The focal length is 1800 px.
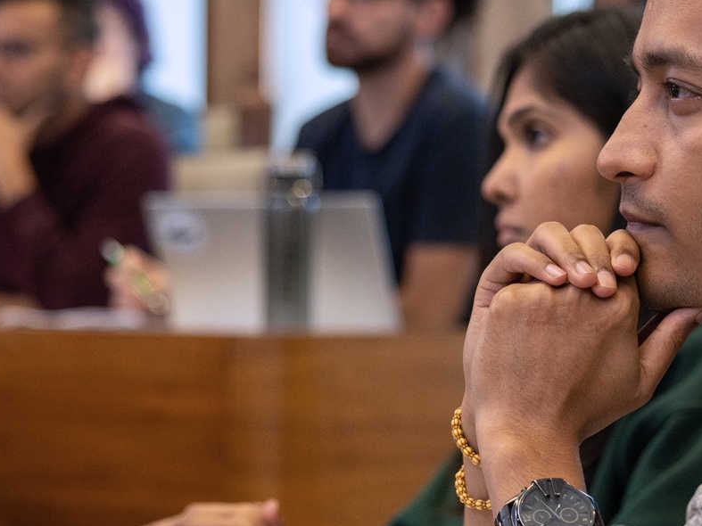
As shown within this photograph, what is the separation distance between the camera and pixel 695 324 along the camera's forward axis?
963 mm

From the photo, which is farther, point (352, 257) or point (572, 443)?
point (352, 257)

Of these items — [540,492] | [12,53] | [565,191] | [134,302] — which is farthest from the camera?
[12,53]

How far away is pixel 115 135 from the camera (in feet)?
12.3

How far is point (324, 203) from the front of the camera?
254 cm

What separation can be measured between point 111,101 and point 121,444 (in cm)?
137

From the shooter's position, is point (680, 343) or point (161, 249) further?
point (161, 249)

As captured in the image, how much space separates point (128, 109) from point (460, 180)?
0.93 m

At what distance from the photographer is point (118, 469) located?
2694 mm

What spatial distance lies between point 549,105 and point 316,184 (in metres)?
1.88

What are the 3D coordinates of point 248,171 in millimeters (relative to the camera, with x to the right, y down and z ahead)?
(-221, -197, 3881)

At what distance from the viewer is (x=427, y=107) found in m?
3.42

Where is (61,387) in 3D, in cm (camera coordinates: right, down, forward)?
(-44, 19, 276)

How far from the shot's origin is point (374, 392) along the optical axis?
8.07 feet

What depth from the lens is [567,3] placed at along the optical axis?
4.93 metres

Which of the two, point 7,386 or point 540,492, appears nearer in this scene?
point 540,492

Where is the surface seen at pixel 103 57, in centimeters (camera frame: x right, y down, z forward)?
(-74, -61, 536)

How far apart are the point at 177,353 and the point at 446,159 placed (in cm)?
87

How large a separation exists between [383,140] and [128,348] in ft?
3.08

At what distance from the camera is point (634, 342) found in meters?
0.95

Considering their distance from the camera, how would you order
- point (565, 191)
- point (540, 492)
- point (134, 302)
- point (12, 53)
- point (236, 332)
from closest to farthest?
point (540, 492) → point (565, 191) → point (236, 332) → point (134, 302) → point (12, 53)

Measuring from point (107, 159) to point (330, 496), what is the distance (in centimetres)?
149

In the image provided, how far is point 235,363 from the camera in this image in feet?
8.26
